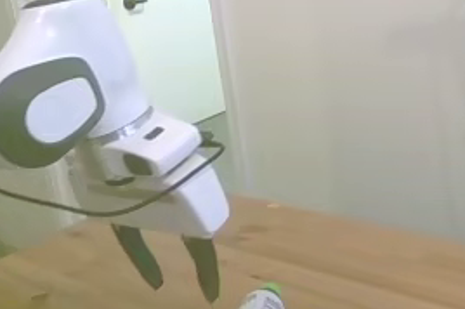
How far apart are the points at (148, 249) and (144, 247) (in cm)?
0.6
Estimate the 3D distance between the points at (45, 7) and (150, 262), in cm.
32.5
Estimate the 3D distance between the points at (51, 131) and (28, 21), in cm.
10.6
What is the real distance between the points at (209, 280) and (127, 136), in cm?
18.7
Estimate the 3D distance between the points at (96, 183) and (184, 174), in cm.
14.3
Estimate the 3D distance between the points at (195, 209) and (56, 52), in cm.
19.2
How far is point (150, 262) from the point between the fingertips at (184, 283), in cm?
4.8
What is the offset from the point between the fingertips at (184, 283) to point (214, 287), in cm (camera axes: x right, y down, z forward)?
3.6, -0.5, -3.3
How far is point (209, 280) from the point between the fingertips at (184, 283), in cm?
5.5
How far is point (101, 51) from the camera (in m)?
0.628
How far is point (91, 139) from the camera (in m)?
0.651
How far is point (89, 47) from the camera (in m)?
0.620
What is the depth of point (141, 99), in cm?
66.9
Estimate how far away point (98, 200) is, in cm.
74.8
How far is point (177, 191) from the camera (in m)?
0.646
